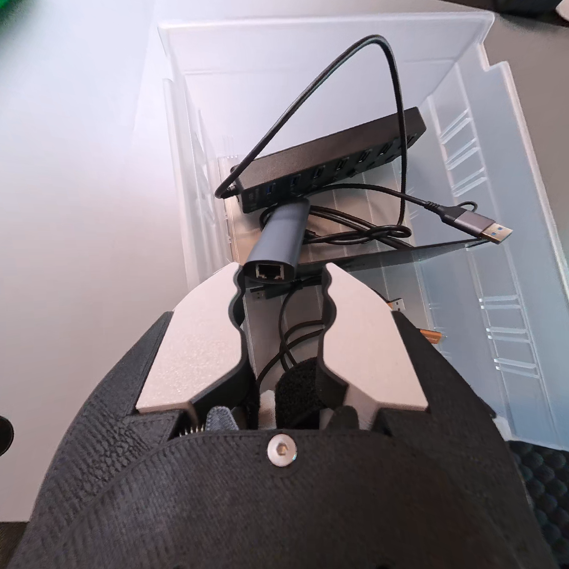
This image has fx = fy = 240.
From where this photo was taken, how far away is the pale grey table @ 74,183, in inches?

About 8.9 inches.

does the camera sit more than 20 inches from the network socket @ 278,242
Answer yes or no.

no

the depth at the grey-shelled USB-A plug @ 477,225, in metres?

The depth is 0.168 metres.

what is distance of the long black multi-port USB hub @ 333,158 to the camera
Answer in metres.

About 0.194 metres.

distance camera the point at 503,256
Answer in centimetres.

Close to 16.9 centimetres.

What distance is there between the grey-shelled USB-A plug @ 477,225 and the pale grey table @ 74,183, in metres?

roughly 0.341 metres

